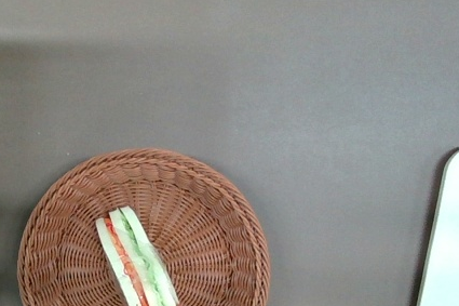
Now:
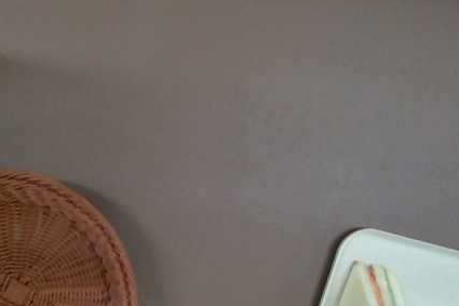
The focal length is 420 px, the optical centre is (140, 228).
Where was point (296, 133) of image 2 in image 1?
[388, 66]
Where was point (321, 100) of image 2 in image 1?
[408, 28]
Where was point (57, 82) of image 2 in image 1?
[148, 59]
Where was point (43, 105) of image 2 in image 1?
[138, 84]
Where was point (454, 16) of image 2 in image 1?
out of view
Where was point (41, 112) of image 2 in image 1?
[137, 91]
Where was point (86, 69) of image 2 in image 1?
[175, 41]
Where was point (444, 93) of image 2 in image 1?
out of view
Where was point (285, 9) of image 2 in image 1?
out of view
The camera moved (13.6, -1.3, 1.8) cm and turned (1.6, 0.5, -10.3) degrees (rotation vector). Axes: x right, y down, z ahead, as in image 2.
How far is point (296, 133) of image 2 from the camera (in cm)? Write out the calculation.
In image 1: (388, 66)
Lens distortion: small
With the camera's turn undone = (388, 66) rotated by (-1.6, -0.5, 10.3) degrees = (404, 126)
Disparity in x = 404 - 296 = 108 px
Pixels from centre = 404 - 140 = 264 px
Depth = (focal length * move right - pixels from centre * move ahead) / disparity = (420 * 13.6 - 264 * 1.8) / 108 = (5712 - 475.2) / 108 = 5236.8 / 108 = 48.5 cm
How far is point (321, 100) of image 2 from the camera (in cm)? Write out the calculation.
In image 1: (408, 28)
Lens distortion: small
With the camera's turn undone = (408, 28) rotated by (-1.6, -0.5, 10.3) degrees = (430, 93)
Disparity in x = 430 - 321 = 109 px
Pixels from centre = 430 - 140 = 290 px
Depth = (focal length * move right - pixels from centre * move ahead) / disparity = (420 * 13.6 - 290 * 1.8) / 109 = (5712 - 522) / 109 = 5190 / 109 = 47.6 cm
